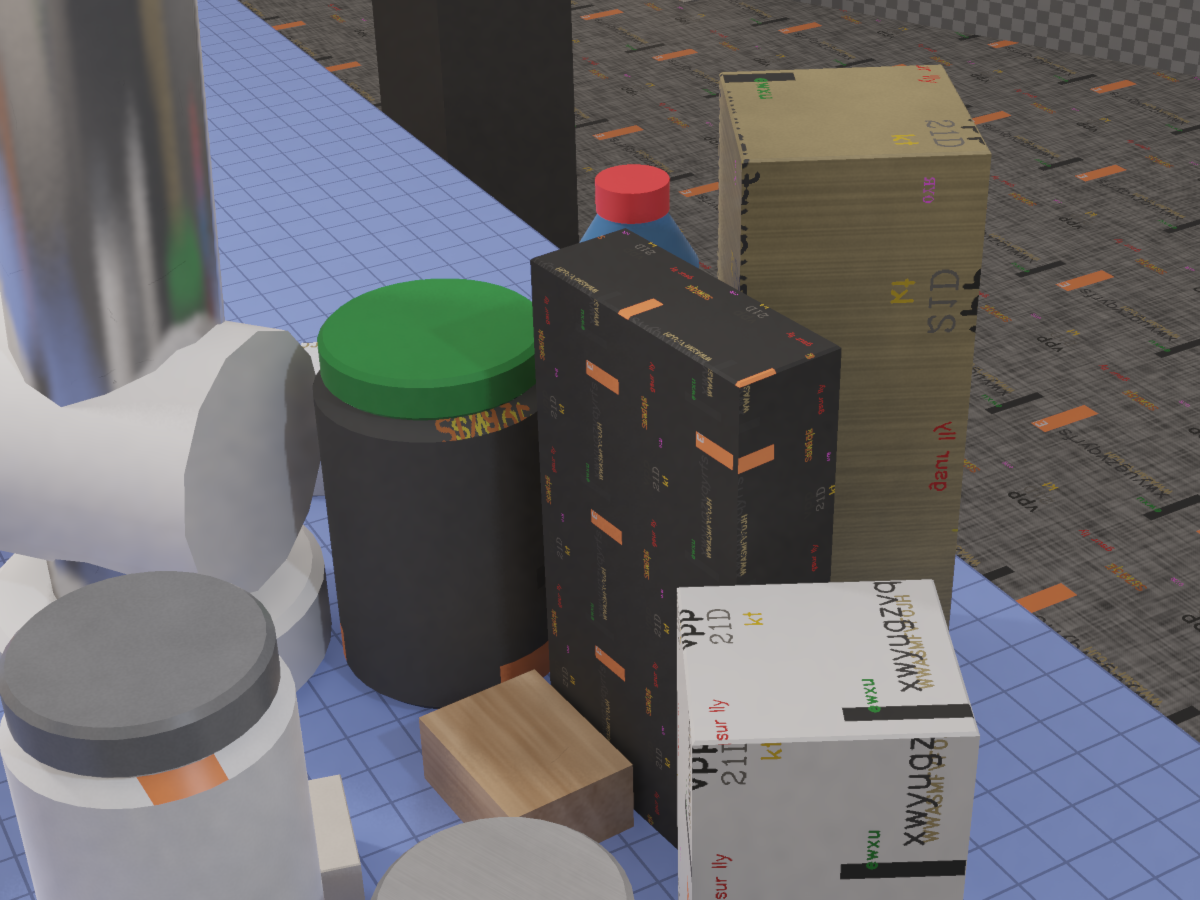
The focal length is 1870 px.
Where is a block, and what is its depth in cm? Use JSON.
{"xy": [527, 760], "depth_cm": 59.7}
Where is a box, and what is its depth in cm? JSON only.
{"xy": [667, 475], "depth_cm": 52.8}
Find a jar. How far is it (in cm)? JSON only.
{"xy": [434, 487], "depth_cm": 60.6}
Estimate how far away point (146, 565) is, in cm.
61.4
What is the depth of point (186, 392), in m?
0.595
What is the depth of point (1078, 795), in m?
0.616
